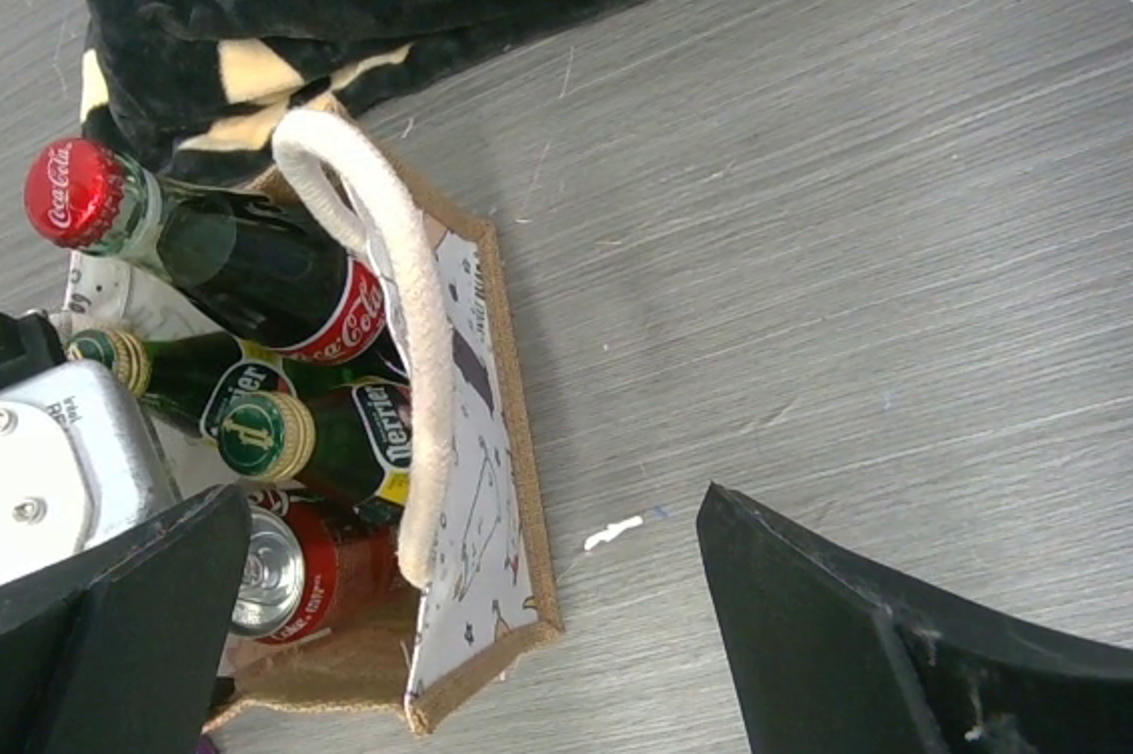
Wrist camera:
How wide is the red cap from the gripper's point of view? 0.9 inches
